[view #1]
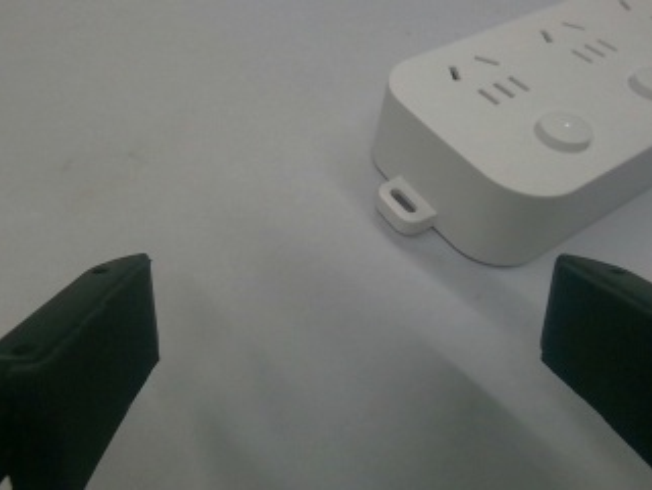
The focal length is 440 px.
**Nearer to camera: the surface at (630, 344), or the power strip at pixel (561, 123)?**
The surface at (630, 344).

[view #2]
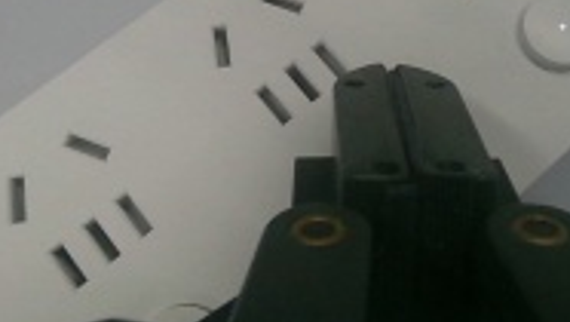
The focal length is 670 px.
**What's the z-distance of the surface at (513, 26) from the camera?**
Approx. 11.7 centimetres.

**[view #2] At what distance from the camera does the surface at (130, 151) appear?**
Approx. 11.3 centimetres.

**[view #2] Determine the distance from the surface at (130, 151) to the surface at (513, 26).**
Approx. 7.1 centimetres.

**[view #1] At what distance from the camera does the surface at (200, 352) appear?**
Approx. 11.5 centimetres.

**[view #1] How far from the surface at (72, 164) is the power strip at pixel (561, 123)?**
Approx. 15.8 centimetres.

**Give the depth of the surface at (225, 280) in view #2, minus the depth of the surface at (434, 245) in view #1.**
-3.1 centimetres.

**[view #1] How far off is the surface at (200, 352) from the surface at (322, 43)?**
Approx. 15.3 centimetres.

